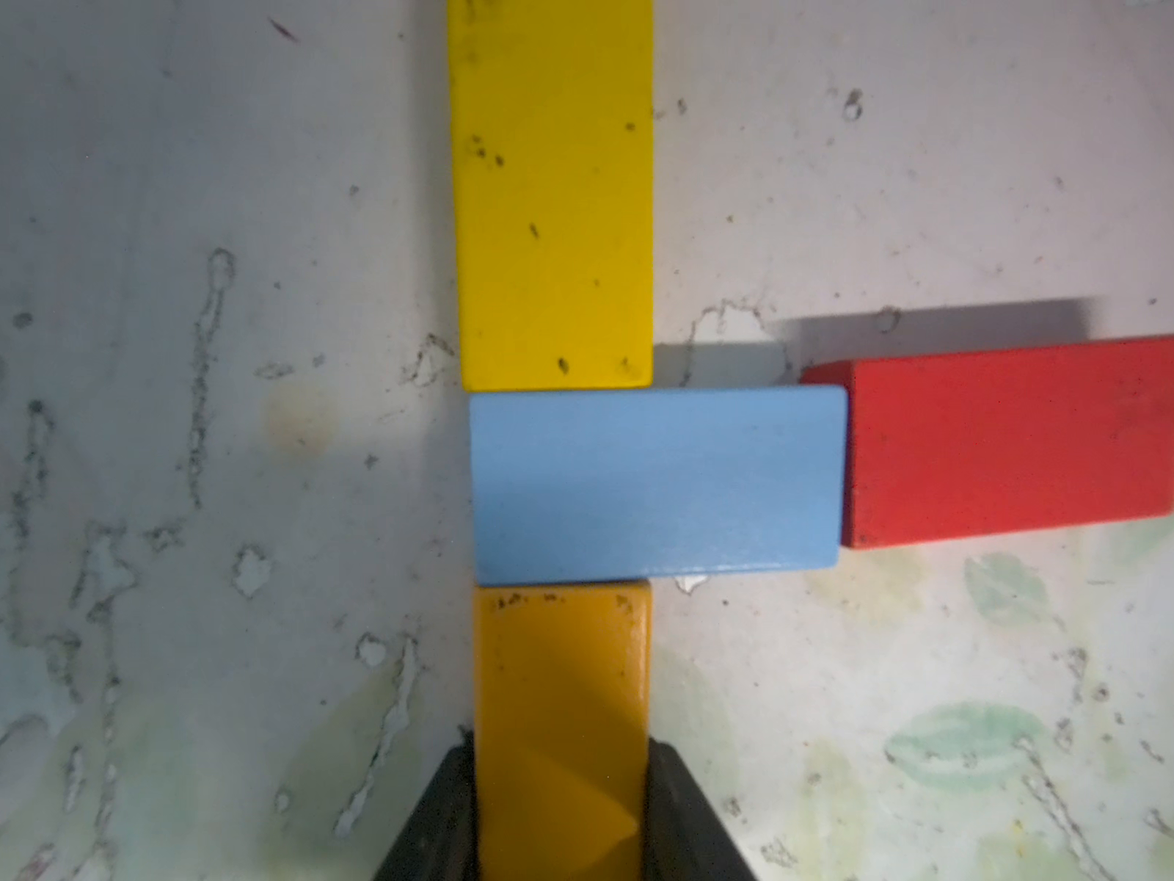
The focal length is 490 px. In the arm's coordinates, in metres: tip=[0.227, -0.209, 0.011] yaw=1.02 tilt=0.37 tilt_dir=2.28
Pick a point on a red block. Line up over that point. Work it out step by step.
Red block: pixel (1012, 438)
Spot straight below the gripper: (562, 740)
Offset right in the picture ≈ 0.073 m
Offset up in the picture ≈ 0.055 m
Picture right, in the arm's axes = (cos(yaw), sin(yaw)) = (cos(1.02), sin(1.02)) = (0.523, 0.852)
Picture up, in the arm's axes = (-sin(yaw), cos(yaw)) = (-0.852, 0.523)
Move = offset right × picture right + offset up × picture up = 0.073 × (0.523, 0.852) + 0.055 × (-0.852, 0.523) = (-0.009, 0.091) m
Target = tip + move = (0.227, -0.209) + (-0.009, 0.091) = (0.218, -0.118) m
Length of the move = √((-0.009)² + 0.091²) = 0.091 m
Lined up before the move (within 0.02 m)? 0.091 ≥ 0.02, so no
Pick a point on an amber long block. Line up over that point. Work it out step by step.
Amber long block: pixel (561, 664)
Spot straight below the gripper: (562, 740)
Offset right in the picture ≈ -0.002 m
Offset up in the picture ≈ 0.024 m
Picture right, in the arm's axes = (cos(yaw), sin(yaw)) = (cos(1.02), sin(1.02)) = (0.523, 0.852)
Picture up, in the arm's axes = (-sin(yaw), cos(yaw)) = (-0.852, 0.523)
Move = offset right × picture right + offset up × picture up = -0.002 × (0.523, 0.852) + 0.024 × (-0.852, 0.523) = (-0.021, 0.011) m
Target = tip + move = (0.227, -0.209) + (-0.021, 0.011) = (0.206, -0.198) m
Length of the move = √((-0.021)² + 0.011²) = 0.024 m
Lined up before the move (within 0.02 m)? 0.024 ≥ 0.02, so no
